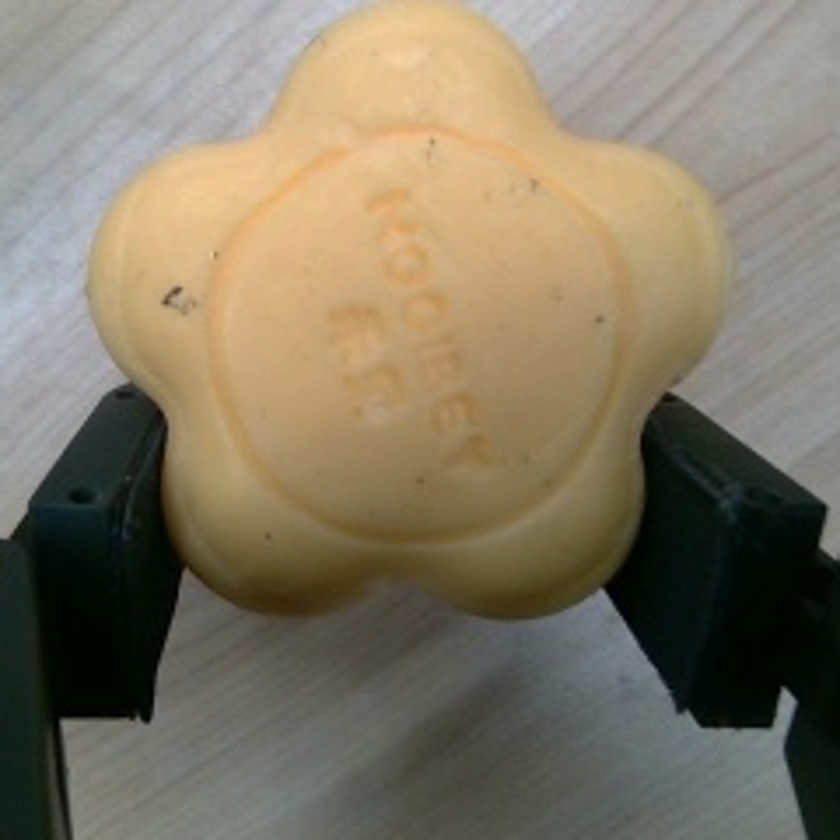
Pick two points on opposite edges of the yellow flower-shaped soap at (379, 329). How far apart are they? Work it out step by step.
Real size ≈ 5.7 cm
Edge pixels: (161, 162), (634, 523)
Size in pixels = √((634 - 161)² + (523 - 162)²) = 595 px
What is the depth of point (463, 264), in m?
0.063
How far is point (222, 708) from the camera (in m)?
0.129
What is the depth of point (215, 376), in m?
0.066
